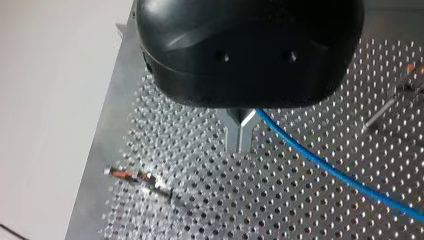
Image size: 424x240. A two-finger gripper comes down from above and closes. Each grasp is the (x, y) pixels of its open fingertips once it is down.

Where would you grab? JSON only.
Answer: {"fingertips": [[118, 191], [135, 165]]}

